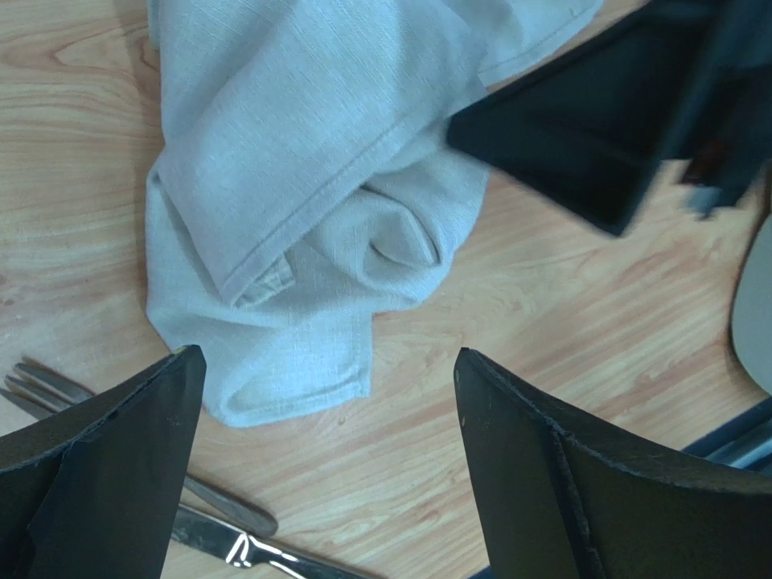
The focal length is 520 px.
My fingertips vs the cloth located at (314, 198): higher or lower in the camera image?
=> lower
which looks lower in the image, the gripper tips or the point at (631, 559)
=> the point at (631, 559)
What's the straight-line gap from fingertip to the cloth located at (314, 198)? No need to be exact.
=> 4 inches
